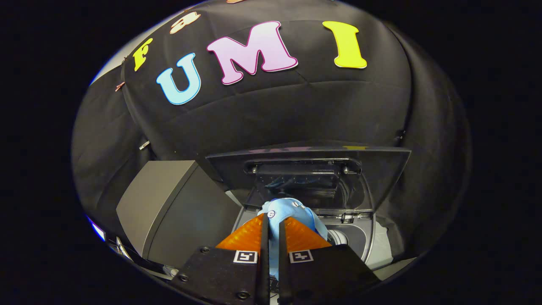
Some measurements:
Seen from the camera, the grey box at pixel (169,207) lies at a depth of 19 centimeters.
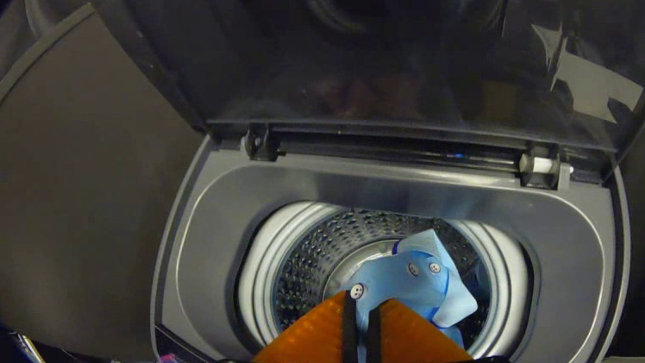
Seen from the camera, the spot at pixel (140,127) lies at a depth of 23 centimeters.
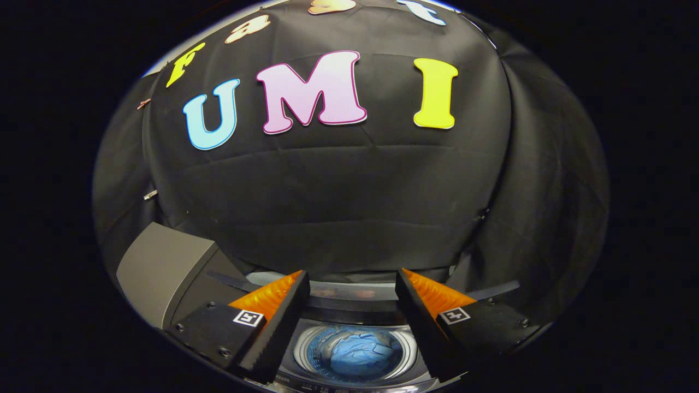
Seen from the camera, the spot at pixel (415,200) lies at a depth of 67 centimeters.
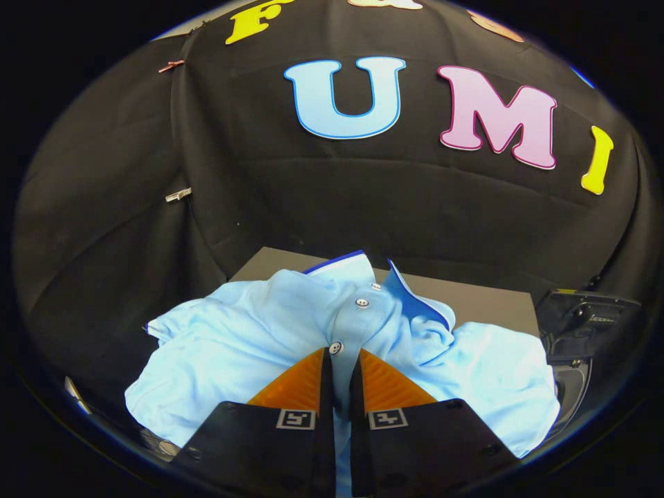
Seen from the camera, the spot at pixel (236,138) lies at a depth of 65 centimeters.
